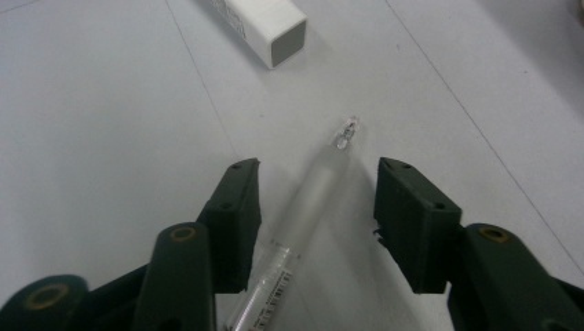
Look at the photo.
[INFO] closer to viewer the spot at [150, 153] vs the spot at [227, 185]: The spot at [227, 185].
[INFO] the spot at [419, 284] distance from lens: 71 mm.
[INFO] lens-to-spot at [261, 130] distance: 119 mm.
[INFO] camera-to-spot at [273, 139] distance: 118 mm.
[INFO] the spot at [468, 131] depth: 119 mm.
